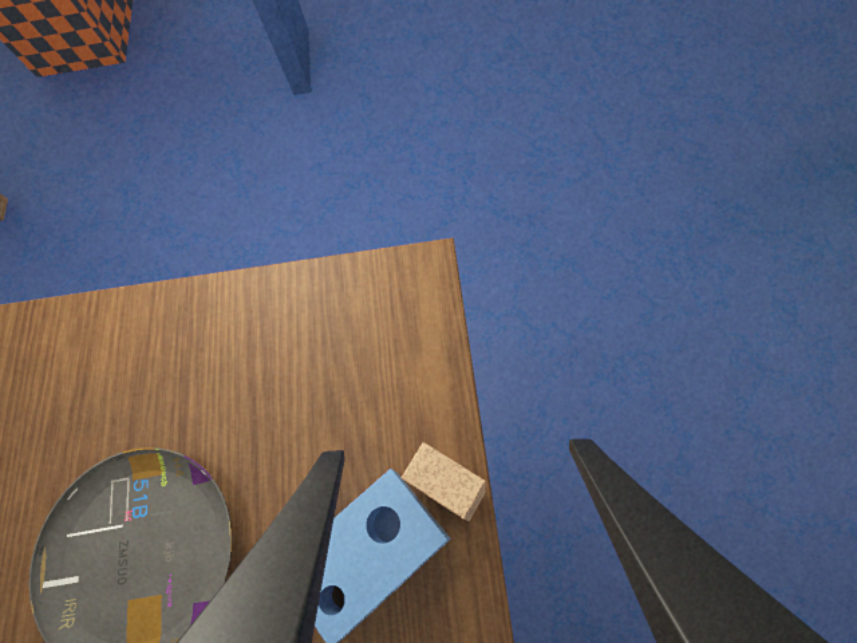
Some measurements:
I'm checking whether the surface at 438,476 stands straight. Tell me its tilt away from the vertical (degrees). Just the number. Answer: 90
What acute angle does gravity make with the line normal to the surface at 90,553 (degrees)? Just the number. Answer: 0
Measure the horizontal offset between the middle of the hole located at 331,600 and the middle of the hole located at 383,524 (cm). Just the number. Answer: 7.3
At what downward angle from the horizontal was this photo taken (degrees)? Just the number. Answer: 68
